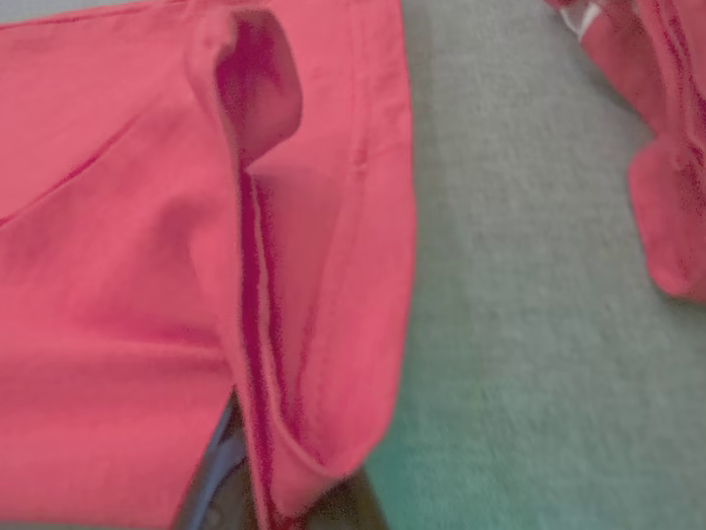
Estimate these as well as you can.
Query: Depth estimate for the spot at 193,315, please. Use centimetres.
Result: about 12.6 centimetres
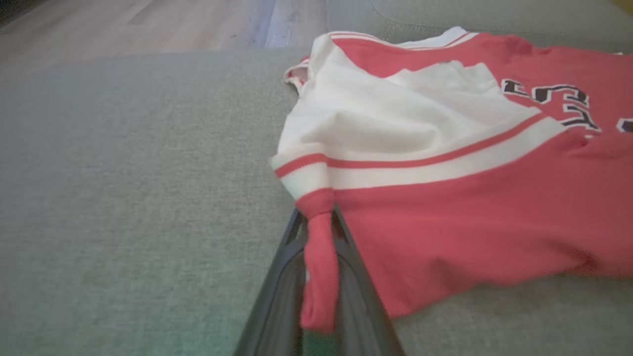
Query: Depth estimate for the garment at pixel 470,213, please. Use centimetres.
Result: about 9.9 centimetres
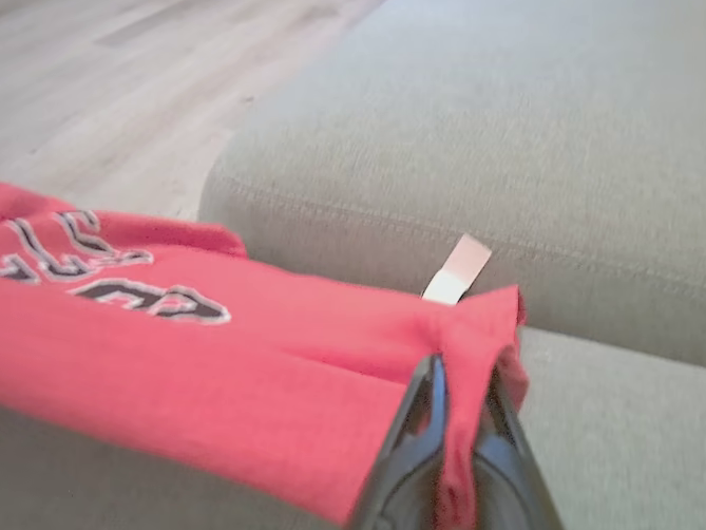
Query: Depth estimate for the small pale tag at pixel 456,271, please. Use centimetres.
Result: about 37.9 centimetres
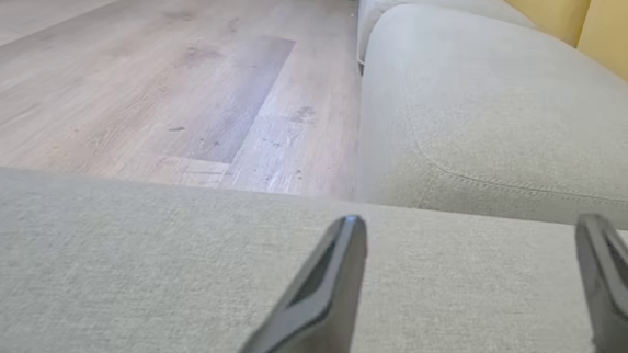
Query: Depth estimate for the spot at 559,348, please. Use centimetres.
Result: about 24.0 centimetres
